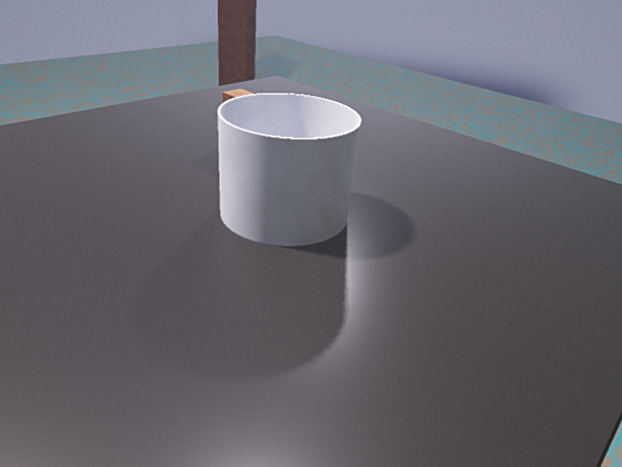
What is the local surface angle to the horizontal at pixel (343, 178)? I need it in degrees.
89
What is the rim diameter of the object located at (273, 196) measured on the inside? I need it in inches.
5
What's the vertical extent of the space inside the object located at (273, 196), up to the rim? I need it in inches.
4
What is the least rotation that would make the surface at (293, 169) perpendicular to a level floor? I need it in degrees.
0
